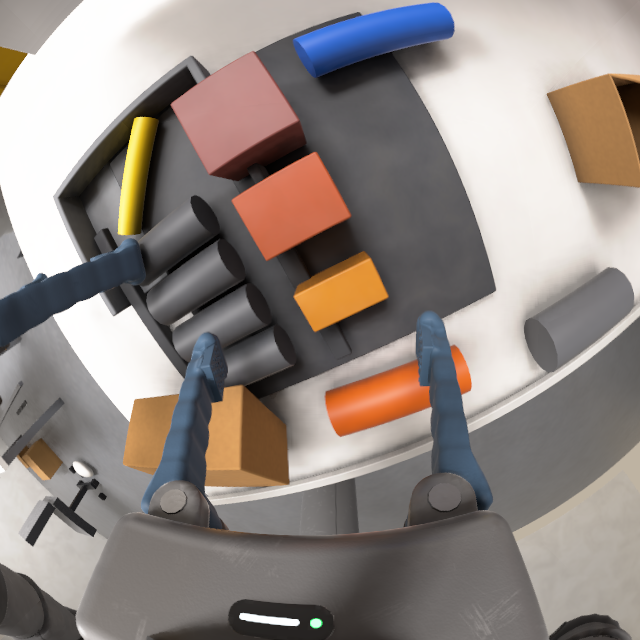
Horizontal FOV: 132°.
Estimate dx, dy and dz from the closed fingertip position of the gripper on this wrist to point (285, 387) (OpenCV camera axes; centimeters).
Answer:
(-3.2, 5.1, 8.8)

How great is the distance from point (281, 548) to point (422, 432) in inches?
11.99

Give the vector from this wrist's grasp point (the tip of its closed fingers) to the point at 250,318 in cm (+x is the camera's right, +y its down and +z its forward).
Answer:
(-4.9, -1.6, 2.1)

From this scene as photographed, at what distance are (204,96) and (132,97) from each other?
145mm

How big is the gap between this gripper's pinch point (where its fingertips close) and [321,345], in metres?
0.069

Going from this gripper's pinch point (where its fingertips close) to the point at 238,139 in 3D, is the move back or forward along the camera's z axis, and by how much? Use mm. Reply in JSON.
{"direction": "back", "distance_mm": 49}

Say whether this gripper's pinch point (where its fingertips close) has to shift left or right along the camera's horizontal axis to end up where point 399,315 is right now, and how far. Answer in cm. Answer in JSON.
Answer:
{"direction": "right", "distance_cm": 6.9}

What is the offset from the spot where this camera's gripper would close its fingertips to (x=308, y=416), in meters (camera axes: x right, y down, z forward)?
(-0.011, 0.091, 0.116)

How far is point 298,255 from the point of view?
0.686 feet

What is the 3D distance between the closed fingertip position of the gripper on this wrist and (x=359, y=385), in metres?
0.089

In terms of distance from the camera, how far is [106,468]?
65.93 inches

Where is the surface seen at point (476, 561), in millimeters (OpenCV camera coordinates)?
(30, 46, 33)

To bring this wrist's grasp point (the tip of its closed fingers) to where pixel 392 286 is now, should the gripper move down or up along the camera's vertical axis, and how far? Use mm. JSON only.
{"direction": "up", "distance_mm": 43}

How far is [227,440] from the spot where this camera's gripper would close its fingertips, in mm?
101

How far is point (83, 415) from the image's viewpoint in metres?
1.411

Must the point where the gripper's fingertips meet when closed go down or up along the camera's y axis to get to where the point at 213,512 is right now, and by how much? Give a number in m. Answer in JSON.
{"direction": "down", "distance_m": 0.047}

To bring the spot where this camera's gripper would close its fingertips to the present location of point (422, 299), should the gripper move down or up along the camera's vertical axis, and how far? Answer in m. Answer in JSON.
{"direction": "up", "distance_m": 0.033}

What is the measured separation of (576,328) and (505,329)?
0.079 m

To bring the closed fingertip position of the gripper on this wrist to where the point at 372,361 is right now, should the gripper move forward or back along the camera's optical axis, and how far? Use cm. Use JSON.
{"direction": "forward", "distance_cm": 8.7}

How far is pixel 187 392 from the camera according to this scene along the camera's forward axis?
0.394 ft
